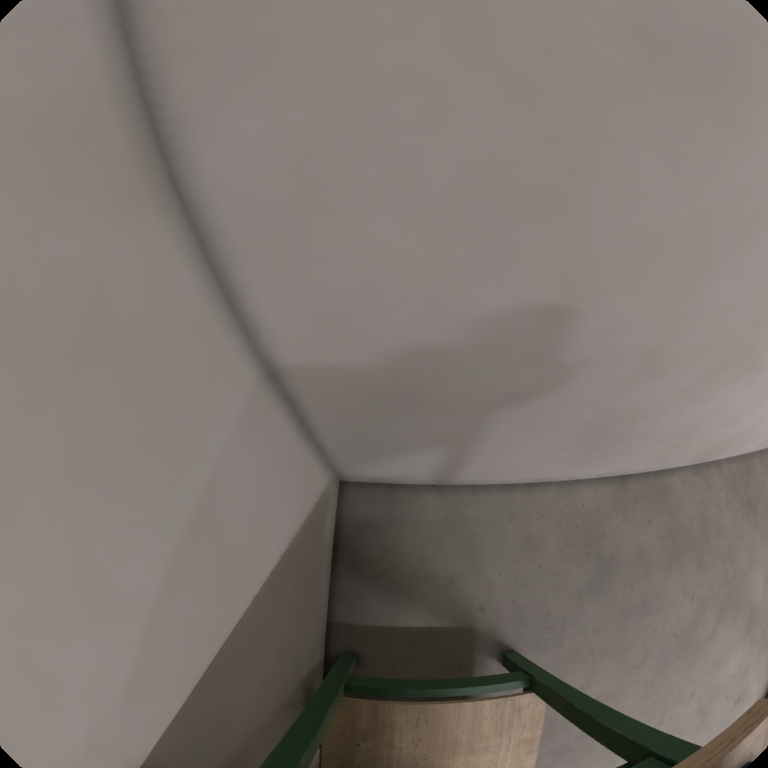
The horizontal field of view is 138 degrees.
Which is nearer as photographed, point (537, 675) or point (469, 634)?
point (537, 675)

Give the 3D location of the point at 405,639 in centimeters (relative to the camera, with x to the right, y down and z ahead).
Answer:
(6.1, 72.6, 70.0)

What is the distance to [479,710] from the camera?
41.0 centimetres

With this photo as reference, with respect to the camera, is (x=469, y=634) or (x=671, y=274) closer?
(x=671, y=274)

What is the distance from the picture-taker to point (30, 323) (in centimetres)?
9.1

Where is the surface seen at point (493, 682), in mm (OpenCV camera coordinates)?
(249, 679, 465)

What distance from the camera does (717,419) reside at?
51.0 centimetres

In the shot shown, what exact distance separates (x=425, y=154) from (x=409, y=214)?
0.176 feet

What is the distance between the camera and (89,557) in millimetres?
119

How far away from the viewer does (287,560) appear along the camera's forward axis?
48.9 cm

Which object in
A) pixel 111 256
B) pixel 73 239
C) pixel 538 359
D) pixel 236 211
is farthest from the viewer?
pixel 538 359

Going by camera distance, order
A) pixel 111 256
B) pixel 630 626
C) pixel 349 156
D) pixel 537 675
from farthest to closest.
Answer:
pixel 630 626
pixel 537 675
pixel 349 156
pixel 111 256

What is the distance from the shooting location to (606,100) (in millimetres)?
116

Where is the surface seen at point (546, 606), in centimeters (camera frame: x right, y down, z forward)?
(49.3, 67.5, 71.1)

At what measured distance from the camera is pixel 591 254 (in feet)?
0.769

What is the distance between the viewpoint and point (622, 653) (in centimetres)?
56.2

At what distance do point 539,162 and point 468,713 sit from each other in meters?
0.916

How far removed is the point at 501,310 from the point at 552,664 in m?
1.049

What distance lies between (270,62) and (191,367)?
0.258 metres

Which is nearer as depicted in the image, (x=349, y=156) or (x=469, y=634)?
(x=349, y=156)

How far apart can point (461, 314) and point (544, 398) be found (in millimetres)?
242

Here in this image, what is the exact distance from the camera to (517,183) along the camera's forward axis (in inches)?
7.59

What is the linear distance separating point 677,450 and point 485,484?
677 millimetres
